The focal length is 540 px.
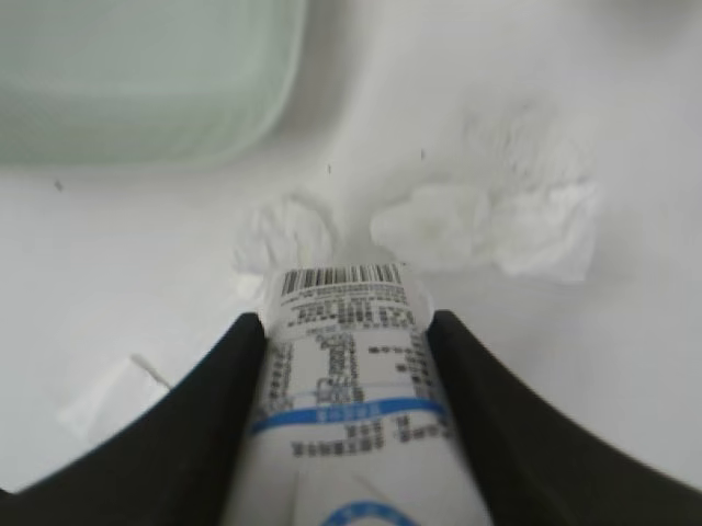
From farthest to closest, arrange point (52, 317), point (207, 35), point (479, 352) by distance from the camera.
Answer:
point (52, 317)
point (207, 35)
point (479, 352)

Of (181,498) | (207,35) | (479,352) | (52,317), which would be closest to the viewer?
(181,498)

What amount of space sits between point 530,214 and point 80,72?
0.632 feet

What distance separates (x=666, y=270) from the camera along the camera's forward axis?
0.786ft

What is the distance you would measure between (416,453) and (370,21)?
173 mm

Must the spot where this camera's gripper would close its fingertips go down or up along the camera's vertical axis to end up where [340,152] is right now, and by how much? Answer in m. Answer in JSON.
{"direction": "up", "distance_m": 0.064}

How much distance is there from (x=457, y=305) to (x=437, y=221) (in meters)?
0.050

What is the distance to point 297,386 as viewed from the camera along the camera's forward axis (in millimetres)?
93

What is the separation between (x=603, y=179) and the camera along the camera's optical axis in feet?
0.741

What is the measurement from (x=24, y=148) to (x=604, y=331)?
272 mm

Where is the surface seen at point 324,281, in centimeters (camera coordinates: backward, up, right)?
(-12.2, -0.9, -0.7)

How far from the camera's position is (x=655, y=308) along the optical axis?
246 millimetres

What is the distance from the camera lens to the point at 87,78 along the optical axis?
0.224 m

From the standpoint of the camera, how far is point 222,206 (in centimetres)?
23.9

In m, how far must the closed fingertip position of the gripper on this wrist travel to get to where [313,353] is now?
0.023

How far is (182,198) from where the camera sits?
239mm

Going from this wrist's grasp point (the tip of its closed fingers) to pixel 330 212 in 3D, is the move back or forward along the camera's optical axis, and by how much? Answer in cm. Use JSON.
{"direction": "forward", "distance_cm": 11.4}

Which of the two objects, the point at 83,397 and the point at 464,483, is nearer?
the point at 464,483

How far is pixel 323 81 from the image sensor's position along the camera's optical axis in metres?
0.217

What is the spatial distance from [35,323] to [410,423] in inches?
9.51

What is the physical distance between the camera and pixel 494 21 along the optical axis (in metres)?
0.205

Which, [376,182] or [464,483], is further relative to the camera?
[376,182]

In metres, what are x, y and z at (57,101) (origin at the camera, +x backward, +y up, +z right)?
(-0.228, 0.060, -0.124)

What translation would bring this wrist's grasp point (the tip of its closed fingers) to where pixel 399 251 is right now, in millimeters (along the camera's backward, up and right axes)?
(-102, 22, 20)

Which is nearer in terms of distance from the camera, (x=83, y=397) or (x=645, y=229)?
(x=645, y=229)

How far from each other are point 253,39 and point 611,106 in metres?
0.145

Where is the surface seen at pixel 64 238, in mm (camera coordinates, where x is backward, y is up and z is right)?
(-248, 2, -132)
